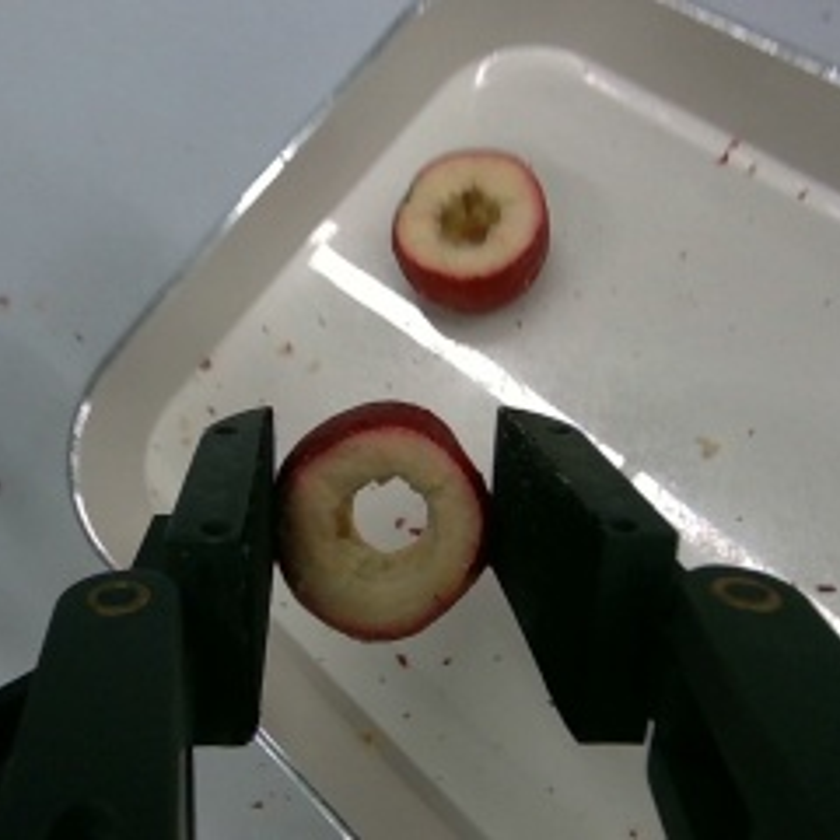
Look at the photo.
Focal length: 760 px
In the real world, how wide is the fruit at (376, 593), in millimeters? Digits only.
22
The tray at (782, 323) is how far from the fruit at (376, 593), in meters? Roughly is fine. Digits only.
0.10
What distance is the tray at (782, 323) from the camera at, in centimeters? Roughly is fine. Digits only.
14
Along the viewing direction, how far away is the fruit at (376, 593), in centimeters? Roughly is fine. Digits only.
8
